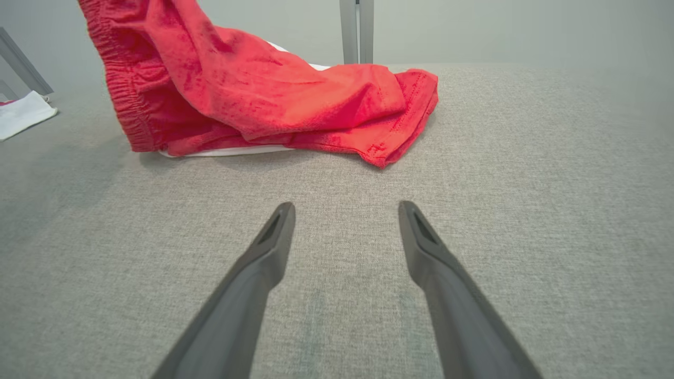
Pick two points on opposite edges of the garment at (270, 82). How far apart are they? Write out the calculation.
True span: about 26.3 cm
Edges: (104, 74), (437, 91)
Span in pixels = sqrt((437 - 104)^2 + (91 - 74)^2) = 333 px
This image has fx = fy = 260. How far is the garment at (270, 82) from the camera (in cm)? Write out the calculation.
Distance from the camera = focal length * true span / span in pixels = 260 * 26.3 / 333 = 20.5 cm
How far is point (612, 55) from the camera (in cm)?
58.1
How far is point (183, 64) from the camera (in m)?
0.179
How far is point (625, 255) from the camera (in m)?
0.145
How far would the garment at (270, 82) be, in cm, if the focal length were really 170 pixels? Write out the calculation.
Distance from the camera = focal length * true span / span in pixels = 170 * 26.3 / 333 = 13.4 cm
